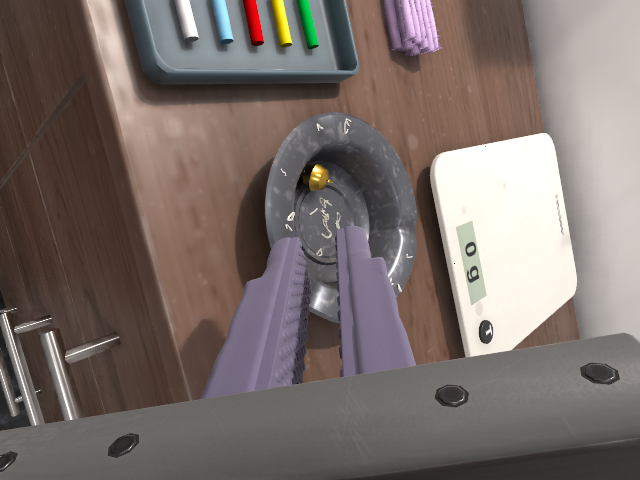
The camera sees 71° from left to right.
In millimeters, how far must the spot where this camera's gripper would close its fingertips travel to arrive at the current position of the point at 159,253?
76

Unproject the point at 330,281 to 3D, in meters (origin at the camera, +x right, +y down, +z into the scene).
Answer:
(0.006, 0.024, 0.265)

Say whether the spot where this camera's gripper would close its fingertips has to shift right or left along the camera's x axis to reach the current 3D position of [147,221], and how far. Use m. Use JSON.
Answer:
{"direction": "left", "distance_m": 0.078}

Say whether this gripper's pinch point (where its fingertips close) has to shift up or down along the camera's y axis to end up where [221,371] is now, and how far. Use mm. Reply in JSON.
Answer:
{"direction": "down", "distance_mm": 22}

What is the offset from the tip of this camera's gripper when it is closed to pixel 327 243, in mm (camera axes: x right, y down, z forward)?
(3, -6, 82)

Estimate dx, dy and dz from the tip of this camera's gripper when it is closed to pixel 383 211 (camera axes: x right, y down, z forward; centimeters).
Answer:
(3.9, -2.6, 9.9)

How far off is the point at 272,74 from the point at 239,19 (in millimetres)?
37

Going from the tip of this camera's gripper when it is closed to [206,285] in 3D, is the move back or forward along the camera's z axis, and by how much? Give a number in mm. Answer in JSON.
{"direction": "forward", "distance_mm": 32}

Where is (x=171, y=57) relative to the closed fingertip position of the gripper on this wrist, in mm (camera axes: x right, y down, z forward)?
(-71, -93, 25)

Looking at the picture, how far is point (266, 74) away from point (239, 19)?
3.7 centimetres

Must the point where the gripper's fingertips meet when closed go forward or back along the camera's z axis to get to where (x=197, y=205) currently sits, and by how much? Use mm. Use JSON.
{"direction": "forward", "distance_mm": 32}

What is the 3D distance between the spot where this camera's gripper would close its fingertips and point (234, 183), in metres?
0.07

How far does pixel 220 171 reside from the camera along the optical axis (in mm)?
227

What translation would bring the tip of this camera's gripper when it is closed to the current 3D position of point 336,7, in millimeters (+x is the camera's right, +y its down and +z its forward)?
(9, -149, 88)

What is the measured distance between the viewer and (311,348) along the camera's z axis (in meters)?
0.26

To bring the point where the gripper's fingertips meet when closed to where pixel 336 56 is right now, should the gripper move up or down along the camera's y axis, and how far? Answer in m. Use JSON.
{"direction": "up", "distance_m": 0.122}

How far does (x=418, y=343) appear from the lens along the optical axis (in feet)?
1.05

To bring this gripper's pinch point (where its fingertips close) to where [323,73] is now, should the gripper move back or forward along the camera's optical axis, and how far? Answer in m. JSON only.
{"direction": "forward", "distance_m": 0.068}

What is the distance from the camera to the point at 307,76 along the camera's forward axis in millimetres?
249

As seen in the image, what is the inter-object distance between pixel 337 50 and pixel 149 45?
0.13 m
